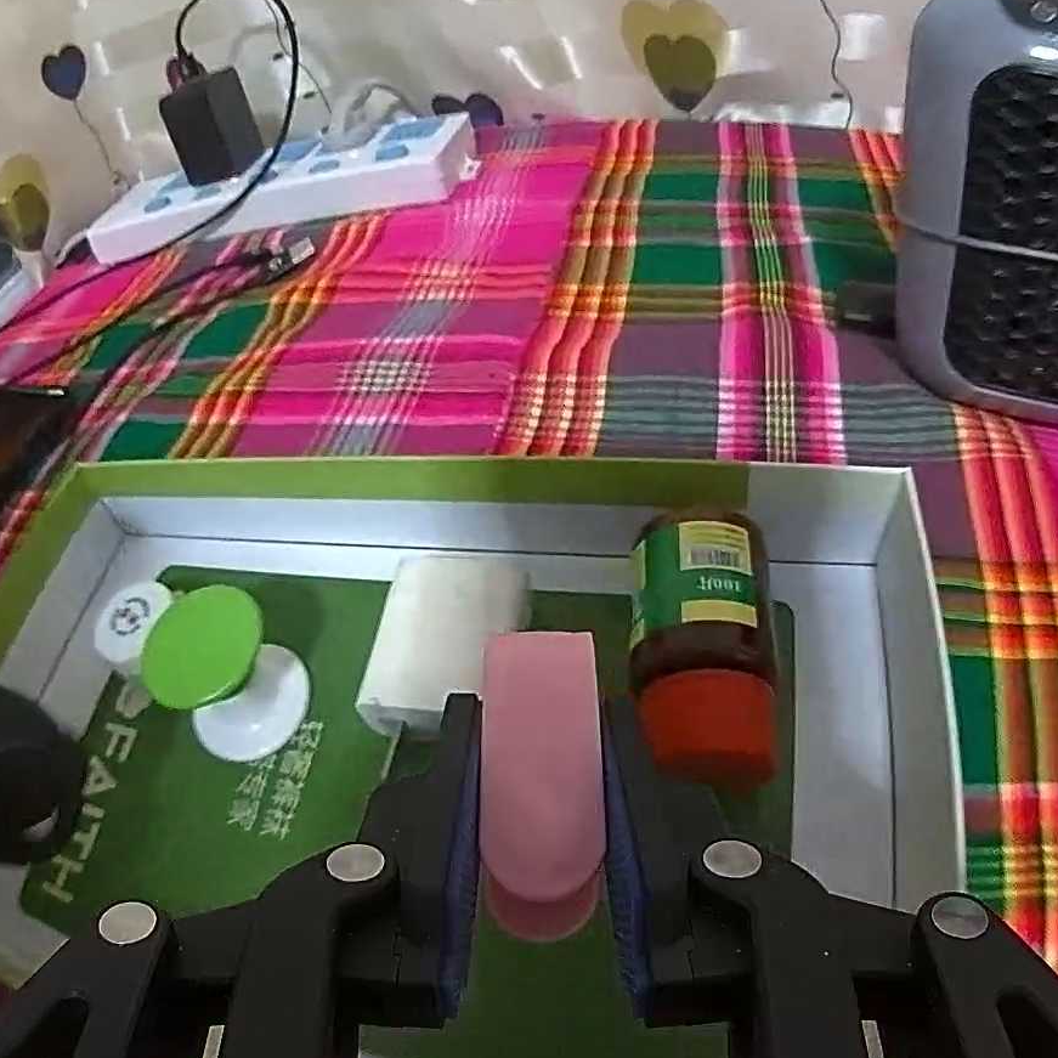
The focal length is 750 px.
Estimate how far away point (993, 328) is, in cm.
17.5
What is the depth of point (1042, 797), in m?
0.130
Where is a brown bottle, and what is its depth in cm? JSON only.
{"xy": [702, 651], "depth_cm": 13.7}
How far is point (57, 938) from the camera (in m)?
0.140
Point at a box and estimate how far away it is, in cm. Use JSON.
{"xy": [915, 566], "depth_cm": 14.1}
